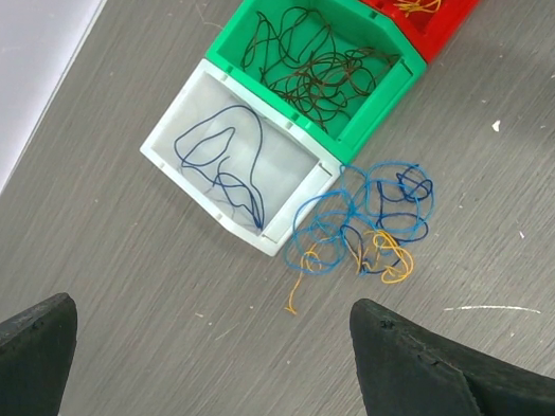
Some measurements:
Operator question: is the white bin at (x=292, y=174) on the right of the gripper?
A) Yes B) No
A
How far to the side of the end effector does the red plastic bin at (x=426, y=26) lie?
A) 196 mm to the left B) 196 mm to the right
B
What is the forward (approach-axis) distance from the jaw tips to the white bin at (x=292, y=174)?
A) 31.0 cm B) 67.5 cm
A
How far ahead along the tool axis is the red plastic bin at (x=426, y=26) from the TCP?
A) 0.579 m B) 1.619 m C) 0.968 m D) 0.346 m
D
